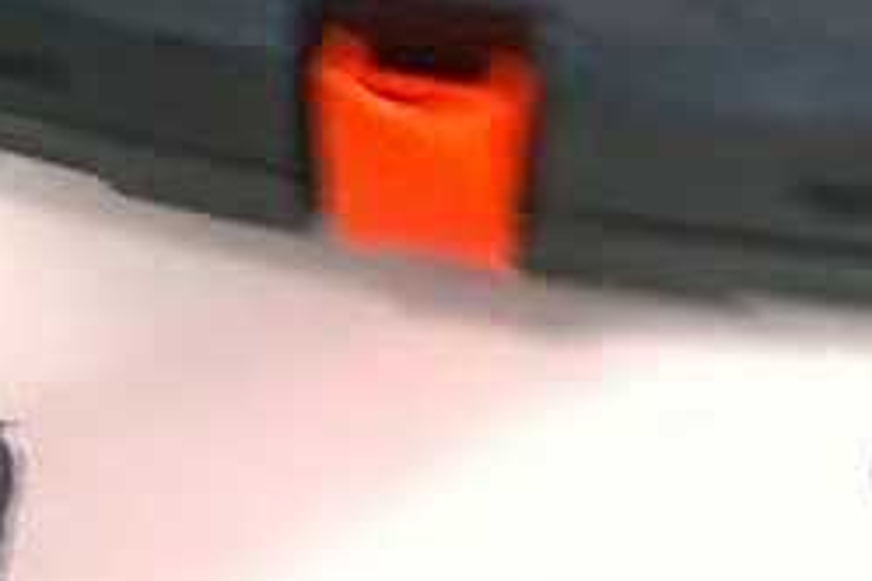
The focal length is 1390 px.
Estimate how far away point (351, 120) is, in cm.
20.4
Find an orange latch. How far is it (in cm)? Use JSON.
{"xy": [421, 155], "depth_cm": 20.3}
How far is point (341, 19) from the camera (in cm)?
20.4
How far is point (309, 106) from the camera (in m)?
0.210
